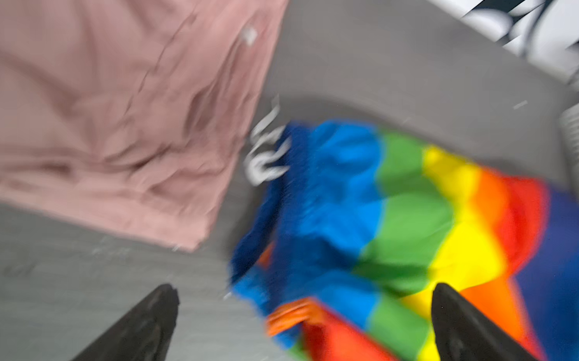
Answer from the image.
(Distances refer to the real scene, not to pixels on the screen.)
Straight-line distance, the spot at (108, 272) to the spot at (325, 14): 31.9 centimeters.
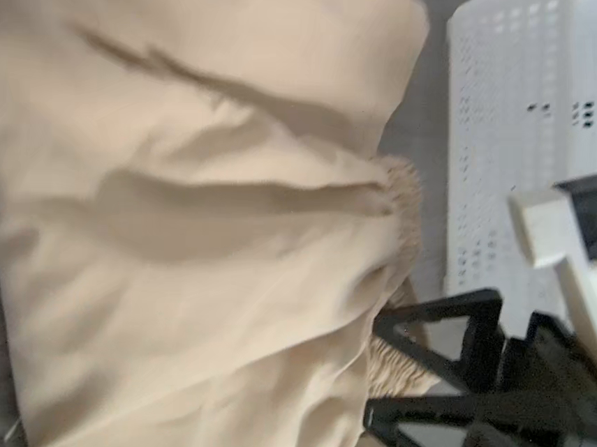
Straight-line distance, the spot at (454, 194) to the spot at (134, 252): 39.3 centimeters.
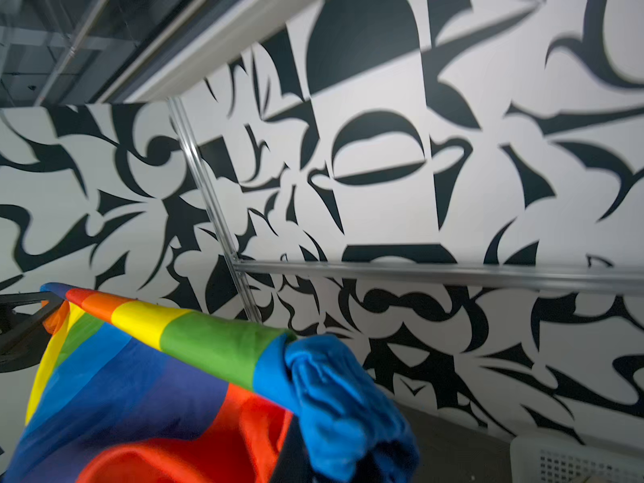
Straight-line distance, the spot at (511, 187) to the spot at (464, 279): 18.9 centimeters.
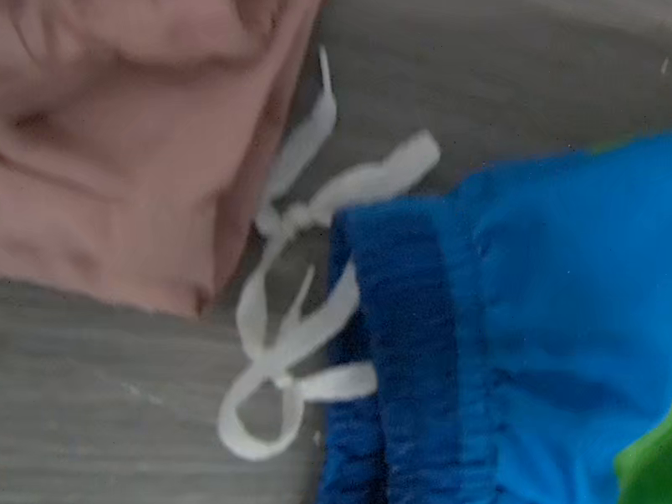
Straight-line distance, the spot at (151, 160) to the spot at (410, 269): 6.5 centimeters.
